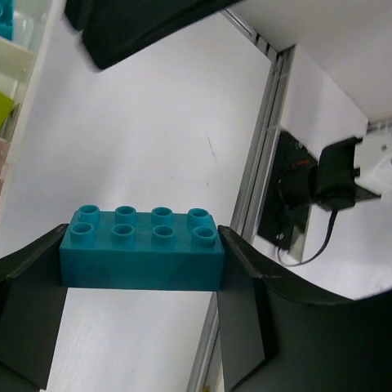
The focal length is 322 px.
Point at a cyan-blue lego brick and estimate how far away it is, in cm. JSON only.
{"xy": [141, 248], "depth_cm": 12.3}
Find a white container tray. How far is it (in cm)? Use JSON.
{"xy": [29, 79], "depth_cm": 25.7}
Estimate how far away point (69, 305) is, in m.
0.34
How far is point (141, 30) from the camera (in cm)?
10.7
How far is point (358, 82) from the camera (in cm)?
63.5
